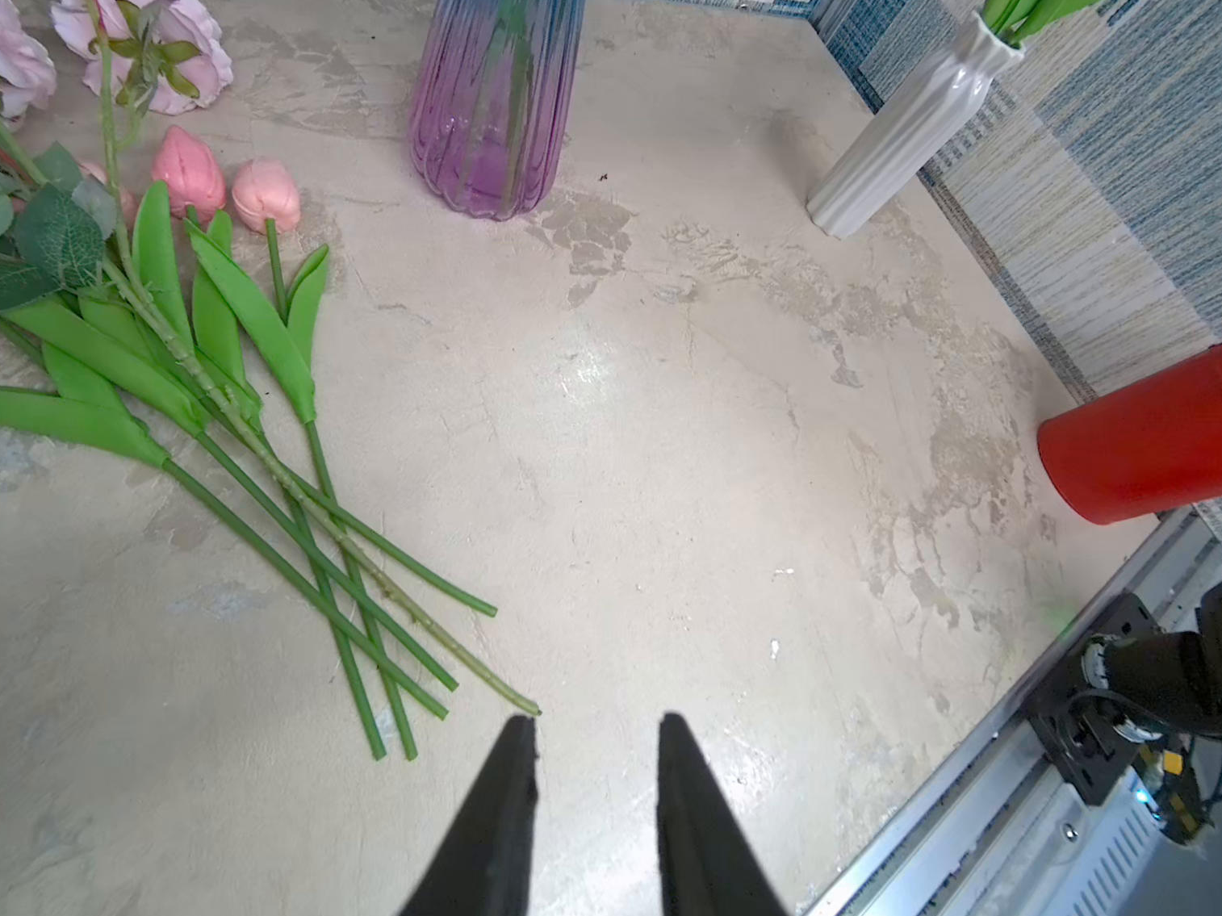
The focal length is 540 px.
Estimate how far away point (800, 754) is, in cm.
32.0
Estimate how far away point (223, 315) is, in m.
0.284
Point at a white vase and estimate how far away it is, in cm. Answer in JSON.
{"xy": [942, 92], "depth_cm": 42.7}
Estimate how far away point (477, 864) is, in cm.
6.4
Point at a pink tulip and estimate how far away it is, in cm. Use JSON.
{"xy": [264, 182], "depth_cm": 31.0}
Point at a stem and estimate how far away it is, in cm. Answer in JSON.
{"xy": [204, 495], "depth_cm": 25.9}
